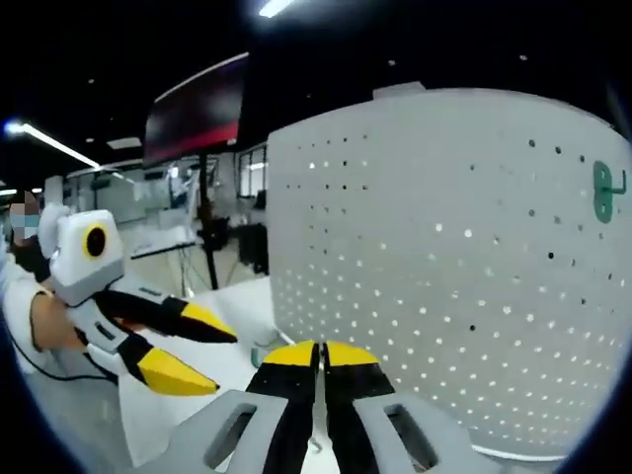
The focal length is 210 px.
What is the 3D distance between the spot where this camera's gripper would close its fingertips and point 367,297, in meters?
0.10

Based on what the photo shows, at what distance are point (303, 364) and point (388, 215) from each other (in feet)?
0.49

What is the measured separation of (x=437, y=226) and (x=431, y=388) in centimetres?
17.6

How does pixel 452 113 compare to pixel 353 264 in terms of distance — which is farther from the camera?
pixel 353 264

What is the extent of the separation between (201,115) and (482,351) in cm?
86.4

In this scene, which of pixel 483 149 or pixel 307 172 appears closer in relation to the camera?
pixel 483 149

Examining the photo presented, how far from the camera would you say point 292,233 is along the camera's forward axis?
29.8 centimetres

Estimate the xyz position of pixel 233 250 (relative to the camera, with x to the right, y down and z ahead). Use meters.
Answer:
(-1.494, 0.113, 3.424)

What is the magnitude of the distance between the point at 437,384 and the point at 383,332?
0.09m

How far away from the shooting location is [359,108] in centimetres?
17.9

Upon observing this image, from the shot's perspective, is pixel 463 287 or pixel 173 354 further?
pixel 173 354

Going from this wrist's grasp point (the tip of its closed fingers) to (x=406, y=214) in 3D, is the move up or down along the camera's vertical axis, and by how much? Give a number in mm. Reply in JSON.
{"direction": "up", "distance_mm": 81}

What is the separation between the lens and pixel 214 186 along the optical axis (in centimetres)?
408.6

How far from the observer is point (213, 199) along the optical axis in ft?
13.30

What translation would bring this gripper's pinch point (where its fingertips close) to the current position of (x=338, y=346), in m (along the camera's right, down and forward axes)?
(-0.002, -0.003, -0.029)

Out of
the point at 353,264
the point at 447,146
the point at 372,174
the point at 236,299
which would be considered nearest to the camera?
the point at 447,146

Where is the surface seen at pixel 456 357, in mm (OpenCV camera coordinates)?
(130, 108, 145)

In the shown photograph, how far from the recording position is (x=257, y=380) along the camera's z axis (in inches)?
2.49

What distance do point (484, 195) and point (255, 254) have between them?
105.02 inches

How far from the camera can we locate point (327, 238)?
24.8 centimetres

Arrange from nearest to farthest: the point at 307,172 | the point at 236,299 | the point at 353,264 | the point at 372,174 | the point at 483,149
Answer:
1. the point at 483,149
2. the point at 372,174
3. the point at 353,264
4. the point at 307,172
5. the point at 236,299

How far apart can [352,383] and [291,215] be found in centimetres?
25.0

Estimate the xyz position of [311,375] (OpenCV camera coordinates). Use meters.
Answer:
(-0.003, 0.052, 0.071)

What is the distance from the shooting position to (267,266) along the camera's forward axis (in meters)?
2.67

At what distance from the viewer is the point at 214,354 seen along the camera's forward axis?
31.2 cm

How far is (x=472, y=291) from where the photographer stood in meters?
0.13

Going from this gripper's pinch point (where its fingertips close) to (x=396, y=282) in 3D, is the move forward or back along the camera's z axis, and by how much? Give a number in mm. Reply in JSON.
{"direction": "forward", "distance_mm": 61}
